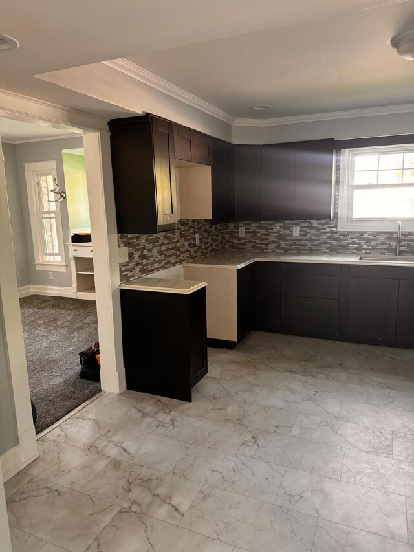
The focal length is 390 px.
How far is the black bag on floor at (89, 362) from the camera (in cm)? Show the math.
Opposite edges: (95, 342), (97, 382)
Real size ~ 35.6 cm
Size in the image = sqrt((97 - 95)**2 + (382 - 342)**2) = 40 px
Depth = focal length * real size / size in the image = 390 * 35.6 / 40 = 347.1 cm
